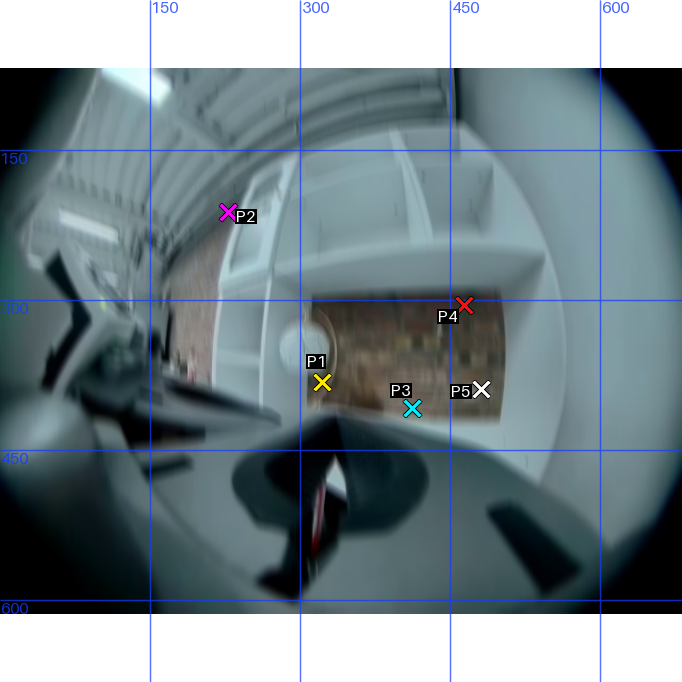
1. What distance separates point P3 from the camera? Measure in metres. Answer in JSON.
{"estimate_m": 0.529}
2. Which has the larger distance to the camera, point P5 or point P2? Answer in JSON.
{"estimate": "point P2"}
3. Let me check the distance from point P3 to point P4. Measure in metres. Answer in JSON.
{"estimate_m": 0.423}
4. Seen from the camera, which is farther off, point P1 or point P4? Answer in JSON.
{"estimate": "point P1"}
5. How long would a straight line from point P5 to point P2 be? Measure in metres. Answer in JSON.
{"estimate_m": 2.502}
